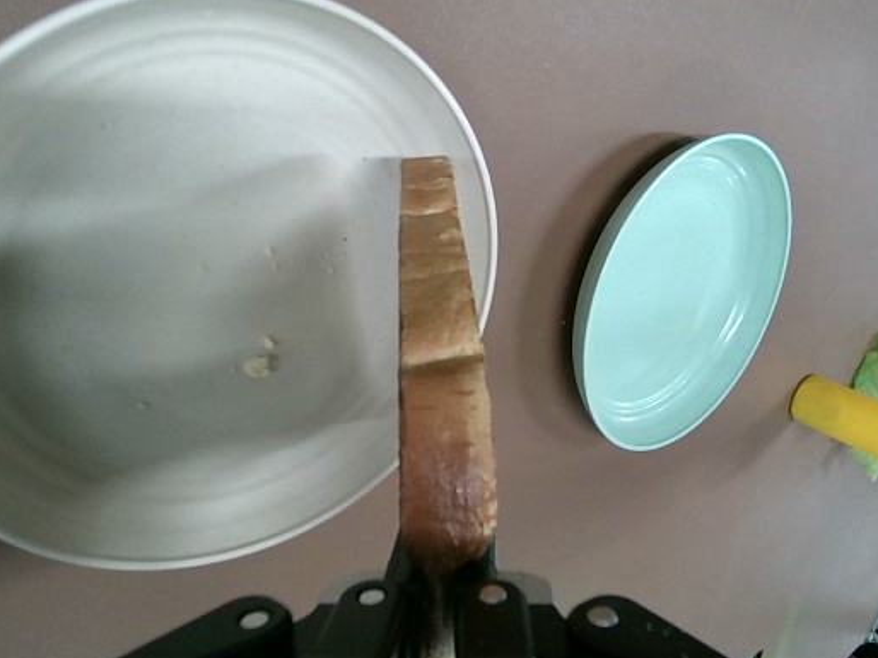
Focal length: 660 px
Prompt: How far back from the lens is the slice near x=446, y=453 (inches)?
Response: 4.7 in.

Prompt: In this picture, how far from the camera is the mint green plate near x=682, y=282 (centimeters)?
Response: 42.0 cm.

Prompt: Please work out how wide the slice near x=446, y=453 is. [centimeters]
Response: 1.6 cm.

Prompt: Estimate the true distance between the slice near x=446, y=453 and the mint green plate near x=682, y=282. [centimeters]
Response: 33.0 cm.

